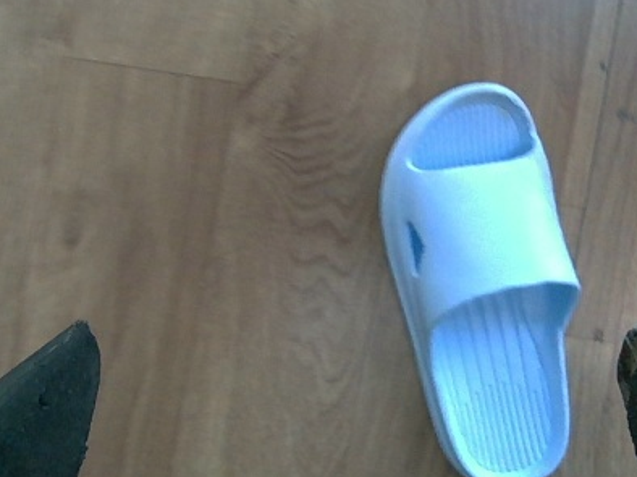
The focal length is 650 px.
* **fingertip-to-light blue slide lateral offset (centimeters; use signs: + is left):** -9.2
